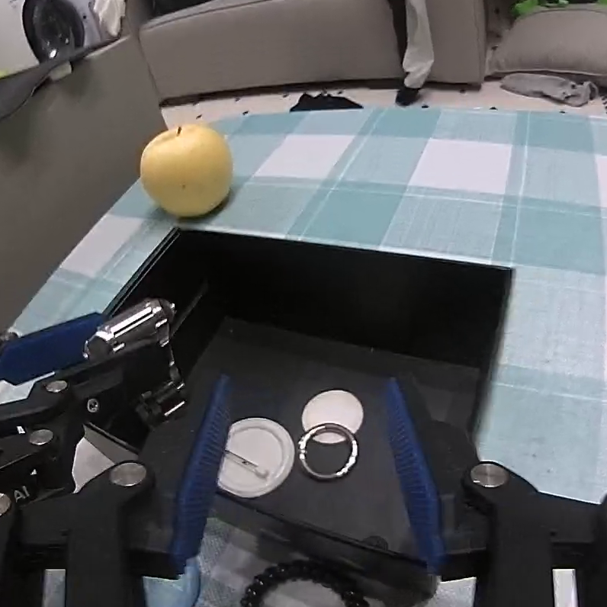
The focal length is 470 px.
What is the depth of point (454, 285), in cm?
19.1
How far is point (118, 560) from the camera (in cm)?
5.5
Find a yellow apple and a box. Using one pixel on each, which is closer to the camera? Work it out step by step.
Yellow apple: pixel (184, 162), depth ≈ 34.2 cm
Box: pixel (294, 320), depth ≈ 25.8 cm
Comparison: 25.8 < 34.2
Answer: box
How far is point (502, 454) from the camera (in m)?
0.19
